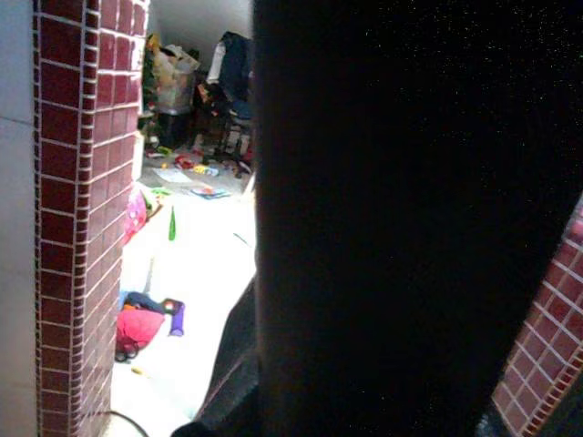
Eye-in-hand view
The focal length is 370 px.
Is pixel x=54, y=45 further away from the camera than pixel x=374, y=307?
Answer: yes
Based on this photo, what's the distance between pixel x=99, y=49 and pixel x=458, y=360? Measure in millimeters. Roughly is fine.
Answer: 515
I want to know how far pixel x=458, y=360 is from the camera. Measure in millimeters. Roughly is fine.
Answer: 64
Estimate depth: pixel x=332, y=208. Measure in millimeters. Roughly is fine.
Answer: 61
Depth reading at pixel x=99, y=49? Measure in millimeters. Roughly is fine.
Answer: 446
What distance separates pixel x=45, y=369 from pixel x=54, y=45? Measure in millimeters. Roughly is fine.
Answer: 513
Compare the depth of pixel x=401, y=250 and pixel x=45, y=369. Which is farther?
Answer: pixel x=45, y=369
